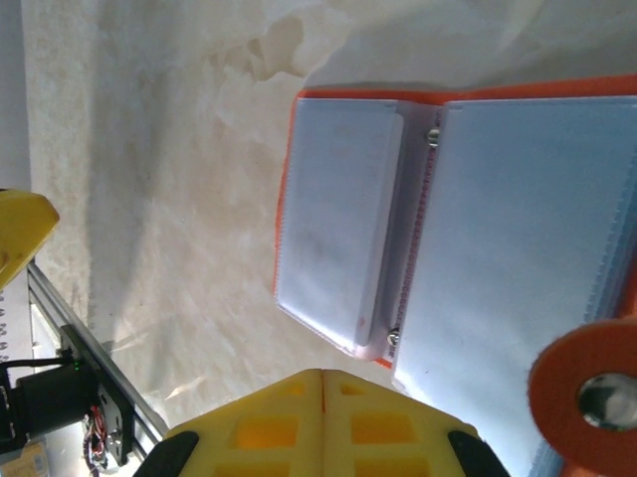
**What's the depth to the spot at pixel (118, 87)? In centimeters, please.**
31.1 cm

**i need the depth for the spot at pixel (585, 295)
In centimeters, please.**
9.0 cm

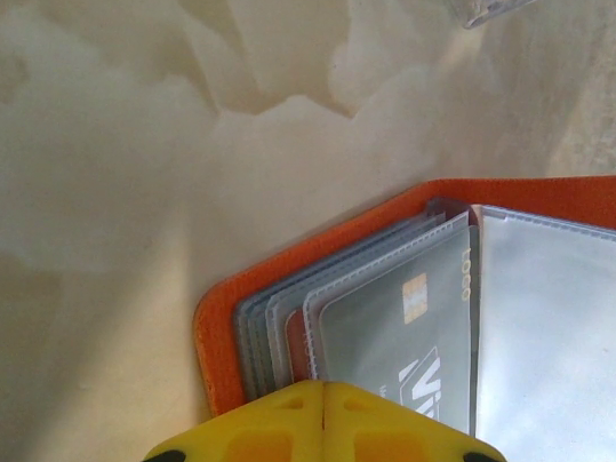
**What's the depth to the spot at pixel (561, 13)? In centimeters, please.**
18.2 cm

**i need the depth for the spot at pixel (261, 312)
In centimeters, please.**
8.1 cm

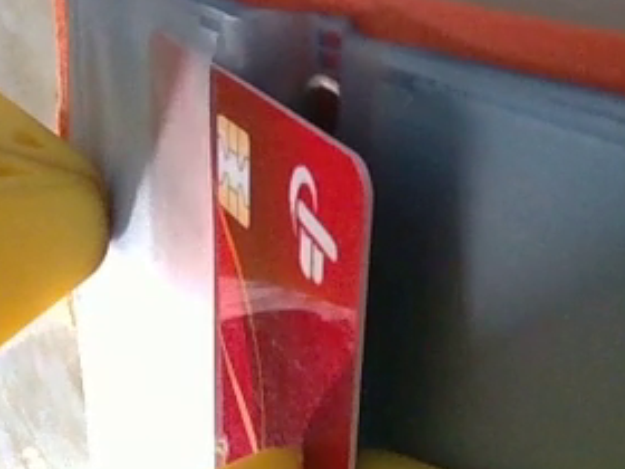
**What's the depth to the spot at pixel (603, 244)? In centimeters, please.**
7.4 cm

**i need the depth for the spot at pixel (418, 228)
In centimeters, please.**
8.9 cm

